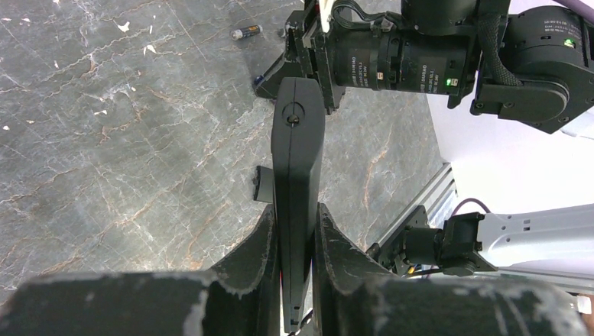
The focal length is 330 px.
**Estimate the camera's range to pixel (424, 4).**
I'd estimate 21.7 cm.

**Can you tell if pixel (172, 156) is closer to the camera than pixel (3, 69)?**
No.

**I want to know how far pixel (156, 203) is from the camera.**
Looks like 28.3 cm.

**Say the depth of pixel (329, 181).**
Approximately 45.2 cm.

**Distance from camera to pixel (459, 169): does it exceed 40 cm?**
Yes.

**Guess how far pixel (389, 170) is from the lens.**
That's 57.5 cm.

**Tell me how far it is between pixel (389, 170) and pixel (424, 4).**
The distance is about 38.4 cm.

